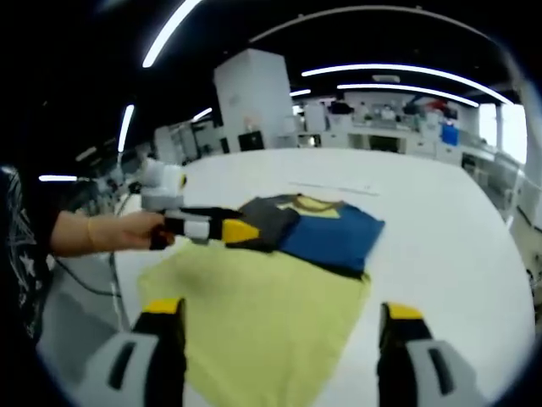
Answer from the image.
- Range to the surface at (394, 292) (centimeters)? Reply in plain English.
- That's 18 cm.
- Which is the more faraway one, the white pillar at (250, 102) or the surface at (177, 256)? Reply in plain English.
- That would be the white pillar at (250, 102).
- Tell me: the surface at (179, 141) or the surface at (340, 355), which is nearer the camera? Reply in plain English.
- That's the surface at (340, 355).
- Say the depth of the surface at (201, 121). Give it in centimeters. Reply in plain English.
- The depth is 495 cm.
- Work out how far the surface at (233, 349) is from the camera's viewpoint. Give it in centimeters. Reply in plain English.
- The depth is 16 cm.
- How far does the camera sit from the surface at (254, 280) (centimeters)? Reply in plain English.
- It's about 25 cm away.
